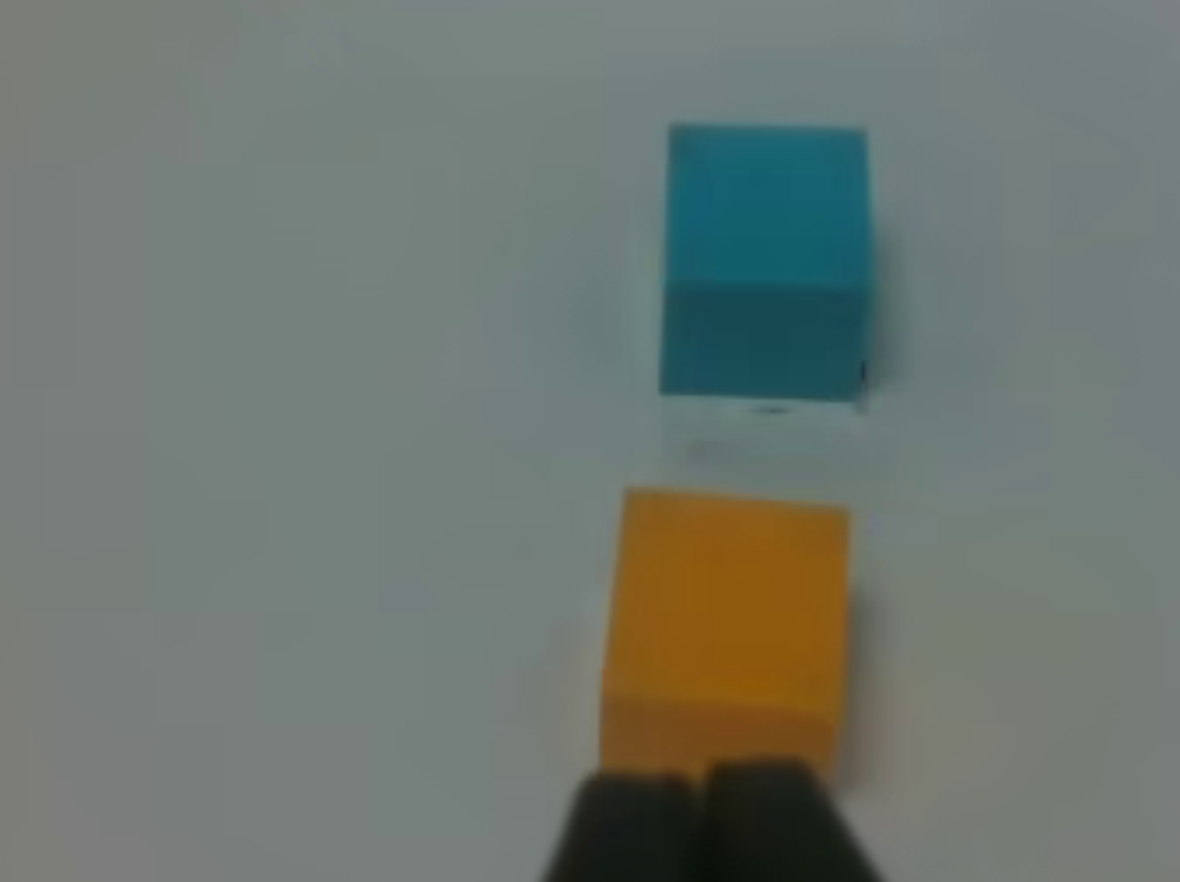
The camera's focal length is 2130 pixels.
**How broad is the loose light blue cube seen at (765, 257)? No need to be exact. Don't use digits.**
four centimetres

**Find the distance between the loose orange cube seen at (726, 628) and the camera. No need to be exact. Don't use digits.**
thirty-six centimetres

